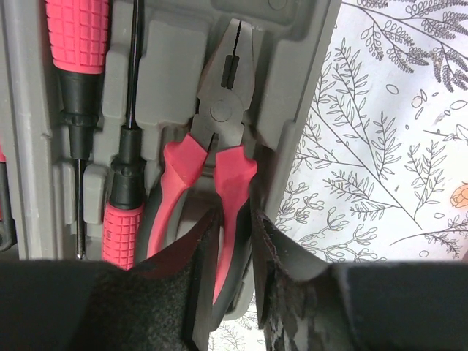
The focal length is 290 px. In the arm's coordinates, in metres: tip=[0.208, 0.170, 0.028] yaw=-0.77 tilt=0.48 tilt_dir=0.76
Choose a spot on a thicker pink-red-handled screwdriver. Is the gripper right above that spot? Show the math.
Thicker pink-red-handled screwdriver: at (77, 22)
Spot straight below the gripper: (235, 214)
Gap right in the picture ≈ -0.062 m
Gap up in the picture ≈ 0.088 m
Picture right, in the arm's axes = (cos(yaw), sin(yaw)) = (cos(-0.77), sin(-0.77)) = (0.718, -0.696)
Picture up, in the arm's axes = (-sin(yaw), cos(yaw)) = (0.696, 0.718)
Move = gap right × picture right + gap up × picture up = -0.062 × (0.718, -0.696) + 0.088 × (0.696, 0.718) = (0.017, 0.106) m
New position = tip + move = (0.208, 0.170) + (0.017, 0.106) = (0.225, 0.276) m
Length of the move = √(0.017² + 0.106²) = 0.107 m
Lined up (within 0.02 m)? 0.107 ≥ 0.02, so no
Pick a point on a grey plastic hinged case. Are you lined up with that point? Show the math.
Grey plastic hinged case: at (184, 29)
Spot straight below the gripper: (235, 214)
Gap right in the picture ≈ -0.021 m
Gap up in the picture ≈ 0.087 m
Picture right, in the arm's axes = (cos(yaw), sin(yaw)) = (cos(-0.77), sin(-0.77)) = (0.718, -0.696)
Picture up, in the arm's axes = (-sin(yaw), cos(yaw)) = (0.696, 0.718)
Move = gap right × picture right + gap up × picture up = -0.021 × (0.718, -0.696) + 0.087 × (0.696, 0.718) = (0.045, 0.077) m
New position = tip + move = (0.208, 0.170) + (0.045, 0.077) = (0.253, 0.247) m
Length of the move = √(0.045² + 0.077²) = 0.089 m
Lined up (within 0.02 m)? 0.089 ≥ 0.02, so no
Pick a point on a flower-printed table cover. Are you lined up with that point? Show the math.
Flower-printed table cover: at (376, 191)
Spot straight below the gripper: (235, 214)
Gap right in the picture ≈ 0.086 m
Gap up in the picture ≈ 0.000 m
Picture right, in the arm's axes = (cos(yaw), sin(yaw)) = (cos(-0.77), sin(-0.77)) = (0.718, -0.696)
Picture up, in the arm's axes = (-sin(yaw), cos(yaw)) = (0.696, 0.718)
Move = gap right × picture right + gap up × picture up = 0.086 × (0.718, -0.696) + 0.000 × (0.696, 0.718) = (0.062, -0.060) m
New position = tip + move = (0.208, 0.170) + (0.062, -0.060) = (0.270, 0.110) m
Length of the move = √(0.062² + (-0.060)²) = 0.086 m
Lined up (within 0.02 m)? 0.086 ≥ 0.02, so no
